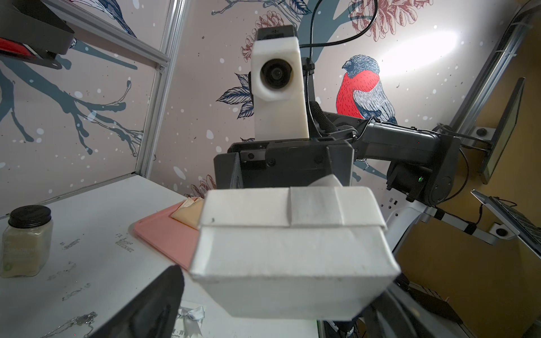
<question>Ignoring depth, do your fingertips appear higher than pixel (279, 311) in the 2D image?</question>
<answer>yes</answer>
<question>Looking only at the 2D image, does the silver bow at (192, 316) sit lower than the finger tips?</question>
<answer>yes</answer>
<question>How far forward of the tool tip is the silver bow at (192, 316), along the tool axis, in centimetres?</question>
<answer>11.7</answer>
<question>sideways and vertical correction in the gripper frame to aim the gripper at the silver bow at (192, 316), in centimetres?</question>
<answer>left by 13.0, then down by 27.2</answer>
